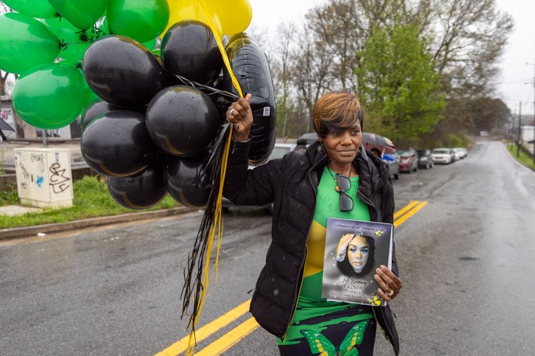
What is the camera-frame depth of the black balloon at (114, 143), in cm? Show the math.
Opposite edges: (80, 148), (157, 148)
Actual span across the line of sight ~ 31.4 cm
Apparent span = 157 - 80 = 77 px
Focal length ~ 380 px
Distance from the camera = focal length * actual span / apparent span = 380 * 31.4 / 77 = 155.0 cm
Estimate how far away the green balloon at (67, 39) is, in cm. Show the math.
Opposite edges: (58, 17), (78, 61)
Actual span across the line of sight ~ 27.1 cm
Apparent span = sqrt((78 - 58)**2 + (61 - 17)**2) = 48 px
Distance from the camera = focal length * actual span / apparent span = 380 * 27.1 / 48 = 214.5 cm
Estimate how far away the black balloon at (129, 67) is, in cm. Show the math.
Opposite edges: (83, 72), (164, 72)
Actual span across the line of sight ~ 32.8 cm
Apparent span = 164 - 83 = 81 px
Distance from the camera = focal length * actual span / apparent span = 380 * 32.8 / 81 = 153.9 cm
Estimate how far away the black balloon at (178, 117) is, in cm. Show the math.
Opposite edges: (145, 121), (219, 121)
Actual span across the line of sight ~ 28.9 cm
Apparent span = 219 - 145 = 74 px
Distance from the camera = focal length * actual span / apparent span = 380 * 28.9 / 74 = 148.4 cm
